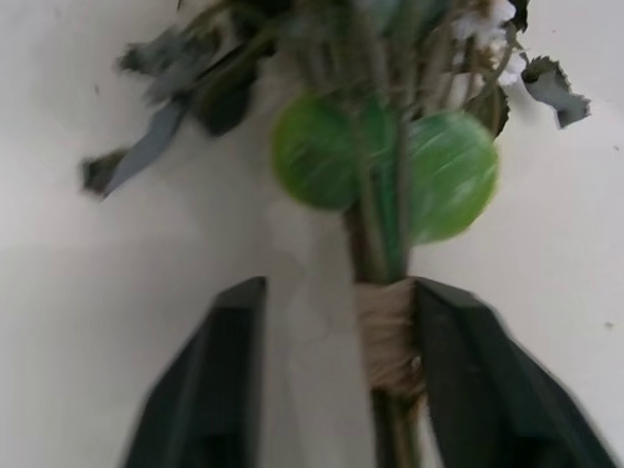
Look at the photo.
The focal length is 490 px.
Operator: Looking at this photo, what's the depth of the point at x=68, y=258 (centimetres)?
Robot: 11.9 cm.
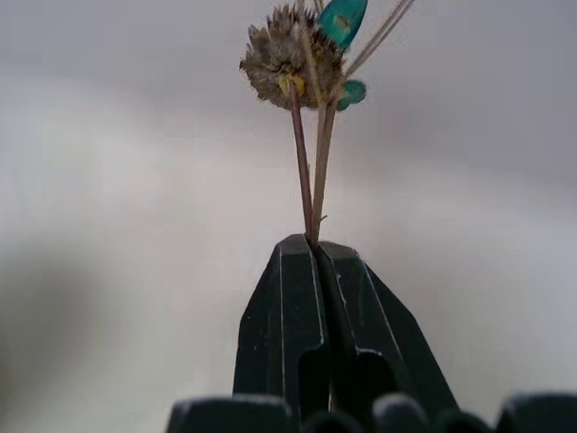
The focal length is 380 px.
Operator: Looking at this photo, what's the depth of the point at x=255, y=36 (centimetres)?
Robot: 9.9 cm.
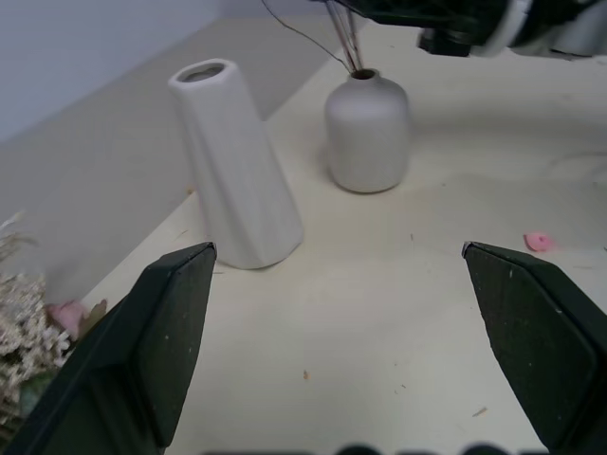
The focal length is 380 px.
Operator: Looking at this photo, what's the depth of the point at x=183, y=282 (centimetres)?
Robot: 7.9 cm.
